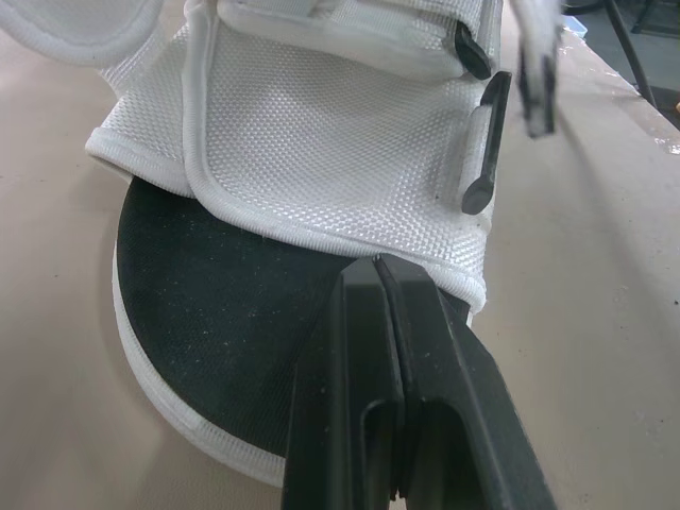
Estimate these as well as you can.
the black footbed @ 201,308 camera range: 97 millimetres
farther from lens, the spot at 602,82 or the spot at 71,387: The spot at 602,82
distance from camera to the spot at 323,262: 103 millimetres
the spot at 392,36 z distance from camera: 102 millimetres
the spot at 48,291 distance to camera: 109 millimetres
the spot at 310,36 depth value: 105 millimetres
the black footbed @ 201,308 distance from the spot at 310,36: 73 millimetres
Euclidean the spot at 392,36–the spot at 48,291: 110 millimetres
